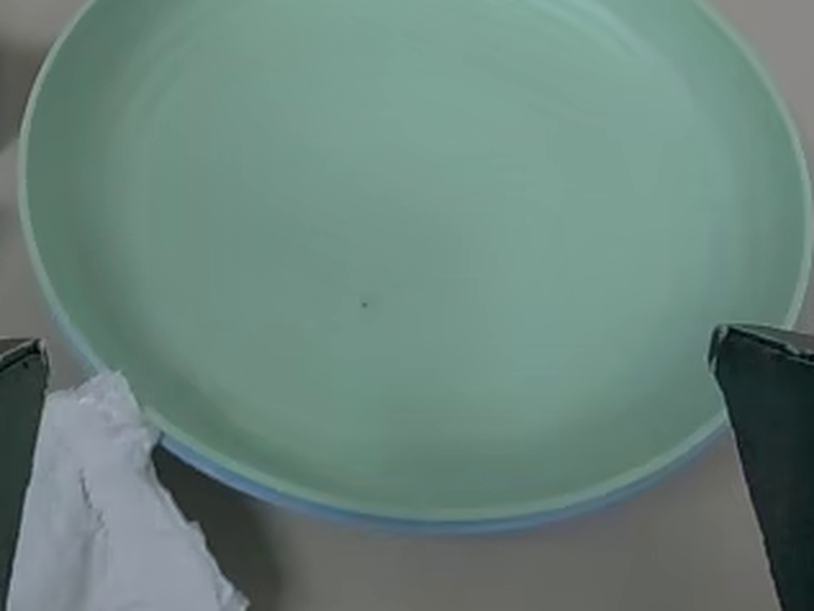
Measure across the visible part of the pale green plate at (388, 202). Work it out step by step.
Real size: about 18.2 cm
Edges: (20, 167), (810, 242)
Size in the image = sqrt((810 - 20)^2 + (242 - 167)^2) = 794 px
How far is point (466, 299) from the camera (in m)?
0.248
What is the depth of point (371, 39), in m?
0.292
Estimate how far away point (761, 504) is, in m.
0.094
